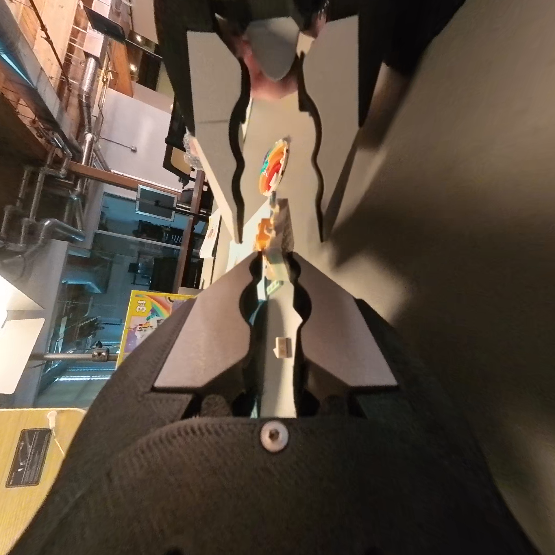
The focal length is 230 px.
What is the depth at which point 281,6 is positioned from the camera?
0.103m

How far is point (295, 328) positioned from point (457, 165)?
136 mm

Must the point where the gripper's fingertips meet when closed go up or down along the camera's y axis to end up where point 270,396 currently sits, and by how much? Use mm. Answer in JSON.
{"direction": "down", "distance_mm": 118}

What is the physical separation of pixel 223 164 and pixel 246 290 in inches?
2.89

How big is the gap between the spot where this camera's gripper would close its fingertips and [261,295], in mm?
104

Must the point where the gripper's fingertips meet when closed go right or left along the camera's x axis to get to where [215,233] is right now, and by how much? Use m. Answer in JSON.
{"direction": "left", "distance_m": 0.149}

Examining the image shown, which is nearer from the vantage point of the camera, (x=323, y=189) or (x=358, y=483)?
(x=358, y=483)

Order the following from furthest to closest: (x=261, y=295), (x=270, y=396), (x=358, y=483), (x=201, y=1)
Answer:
(x=261, y=295) → (x=270, y=396) → (x=201, y=1) → (x=358, y=483)

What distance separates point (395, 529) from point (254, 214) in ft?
1.049

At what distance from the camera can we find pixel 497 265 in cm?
7.8

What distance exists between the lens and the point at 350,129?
116 mm

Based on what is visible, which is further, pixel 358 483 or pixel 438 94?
pixel 438 94

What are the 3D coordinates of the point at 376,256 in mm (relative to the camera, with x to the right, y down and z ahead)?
(53, -11, 124)

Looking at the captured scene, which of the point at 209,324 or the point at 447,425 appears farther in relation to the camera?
the point at 209,324

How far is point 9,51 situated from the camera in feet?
7.913

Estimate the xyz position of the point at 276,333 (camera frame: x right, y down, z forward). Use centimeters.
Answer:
(-0.1, 5.1, 21.1)

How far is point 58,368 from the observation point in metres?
4.706

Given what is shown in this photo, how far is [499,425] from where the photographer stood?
72mm

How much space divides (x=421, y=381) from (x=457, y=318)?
3.7 centimetres

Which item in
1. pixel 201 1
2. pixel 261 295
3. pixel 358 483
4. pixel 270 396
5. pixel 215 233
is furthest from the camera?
pixel 215 233

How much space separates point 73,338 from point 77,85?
16.315 ft

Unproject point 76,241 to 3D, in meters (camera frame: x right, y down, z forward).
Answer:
(-4.148, -0.735, 4.797)

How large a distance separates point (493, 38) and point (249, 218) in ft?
0.925

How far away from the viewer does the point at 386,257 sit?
119 mm

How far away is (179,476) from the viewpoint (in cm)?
4.4

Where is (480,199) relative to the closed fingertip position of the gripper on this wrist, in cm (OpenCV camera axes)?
(7.5, -1.4, -6.6)

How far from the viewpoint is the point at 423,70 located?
117mm
